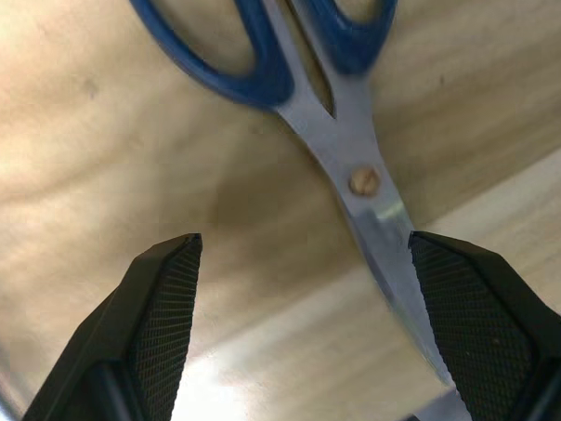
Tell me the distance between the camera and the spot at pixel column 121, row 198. Its depth is about 10.6 centimetres.
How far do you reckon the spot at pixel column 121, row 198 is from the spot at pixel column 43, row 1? 5.5 centimetres or so.
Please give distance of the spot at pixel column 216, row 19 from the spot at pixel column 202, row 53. Somewhere around 1.0 centimetres.
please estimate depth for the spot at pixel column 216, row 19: Its depth is about 10.2 centimetres.
